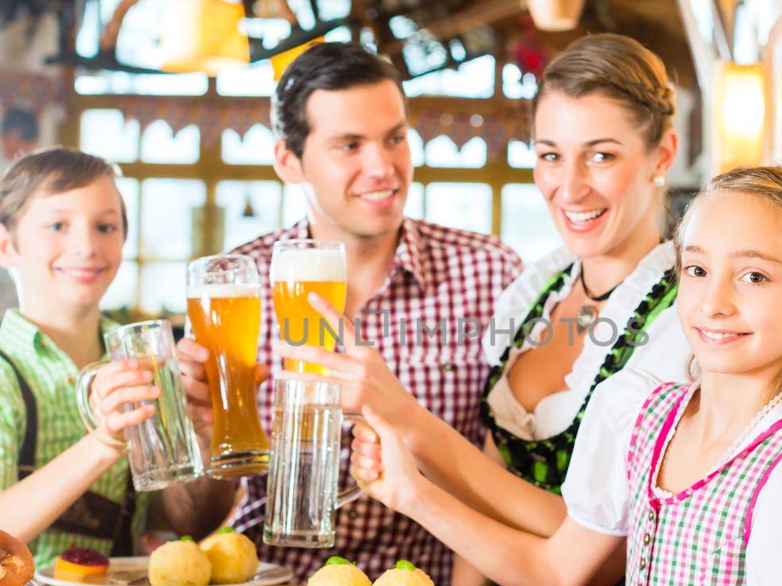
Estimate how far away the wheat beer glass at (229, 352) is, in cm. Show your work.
Edges: (221, 254), (232, 477)
Physical size ≈ 32.1 cm
Size in the image = sqrt((232 - 221)^2 + (477 - 254)^2) = 223 px
Focal length ≈ 1210 px
Distance from the camera = focal length * physical size / size in the image = 1210 * 32.1 / 223 = 174.2 cm
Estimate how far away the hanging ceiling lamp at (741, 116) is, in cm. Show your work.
Edges: (733, 60), (733, 169)
Physical size ≈ 35.2 cm
Size in the image = 169 - 60 = 109 px
Distance from the camera = focal length * physical size / size in the image = 1210 * 35.2 / 109 = 390.8 cm
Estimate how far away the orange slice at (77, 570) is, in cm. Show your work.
Edges: (53, 566), (106, 574)
Physical size ≈ 7.6 cm
Size in the image = sqrt((106 - 53)^2 + (574 - 566)^2) = 54 px
Distance from the camera = focal length * physical size / size in the image = 1210 * 7.6 / 54 = 170.3 cm
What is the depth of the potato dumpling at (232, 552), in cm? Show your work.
Edges: (201, 549), (257, 550)
Physical size ≈ 8.2 cm
Size in the image = sqrt((257 - 201)^2 + (550 - 549)^2) = 56 px
Distance from the camera = focal length * physical size / size in the image = 1210 * 8.2 / 56 = 177.2 cm
